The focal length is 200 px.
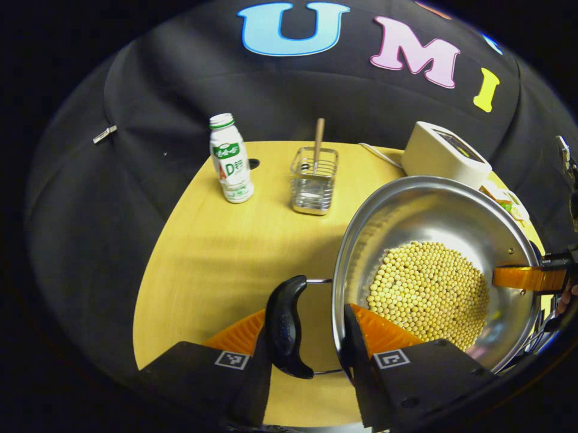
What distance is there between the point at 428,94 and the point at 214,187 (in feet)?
2.576

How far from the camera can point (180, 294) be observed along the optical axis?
0.245m

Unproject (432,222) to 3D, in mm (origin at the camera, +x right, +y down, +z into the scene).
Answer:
(165, 7, 177)

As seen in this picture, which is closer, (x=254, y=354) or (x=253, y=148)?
(x=254, y=354)

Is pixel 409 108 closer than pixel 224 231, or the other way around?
pixel 224 231

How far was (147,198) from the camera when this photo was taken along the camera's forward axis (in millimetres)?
609

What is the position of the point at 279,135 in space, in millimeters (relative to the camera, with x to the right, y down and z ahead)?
(-40, -310, 599)

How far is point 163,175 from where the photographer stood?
618mm

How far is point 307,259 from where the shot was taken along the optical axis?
289 millimetres

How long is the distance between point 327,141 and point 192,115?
477 millimetres

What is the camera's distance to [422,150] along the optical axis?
0.352 m

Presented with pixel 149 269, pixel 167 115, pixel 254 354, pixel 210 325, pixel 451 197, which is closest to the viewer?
pixel 254 354

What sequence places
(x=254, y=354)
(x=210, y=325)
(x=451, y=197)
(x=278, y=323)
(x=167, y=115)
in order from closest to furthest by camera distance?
(x=254, y=354)
(x=278, y=323)
(x=451, y=197)
(x=210, y=325)
(x=167, y=115)

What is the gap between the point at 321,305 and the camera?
23.3cm

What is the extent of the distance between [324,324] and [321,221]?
0.200 m

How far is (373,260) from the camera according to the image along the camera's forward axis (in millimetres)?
168

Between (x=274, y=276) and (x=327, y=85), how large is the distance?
60.3 cm

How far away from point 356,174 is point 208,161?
1.341ft

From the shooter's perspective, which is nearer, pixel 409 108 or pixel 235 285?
pixel 235 285

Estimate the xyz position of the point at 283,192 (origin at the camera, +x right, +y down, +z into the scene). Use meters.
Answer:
(-0.013, -0.058, 0.402)

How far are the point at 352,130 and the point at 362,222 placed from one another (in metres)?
0.589

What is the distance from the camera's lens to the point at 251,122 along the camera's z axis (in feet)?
1.803

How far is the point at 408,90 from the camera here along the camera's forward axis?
0.428 meters
